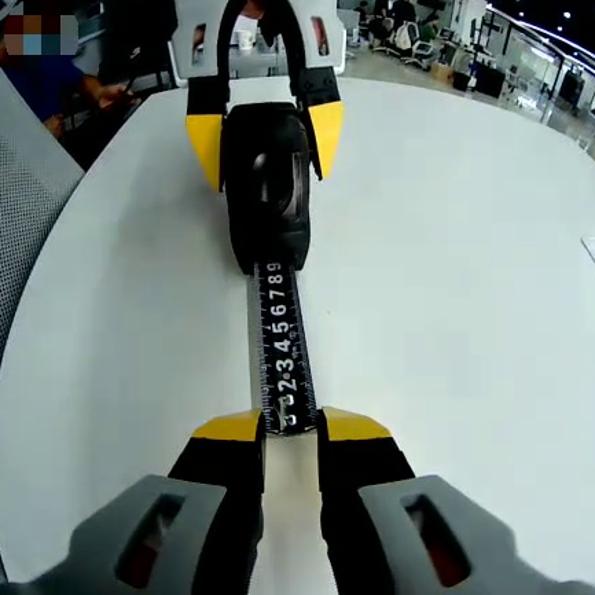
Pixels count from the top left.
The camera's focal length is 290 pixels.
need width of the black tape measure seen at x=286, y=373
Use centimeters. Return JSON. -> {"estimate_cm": 2.2}
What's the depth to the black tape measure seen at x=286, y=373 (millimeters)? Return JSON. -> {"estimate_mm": 129}
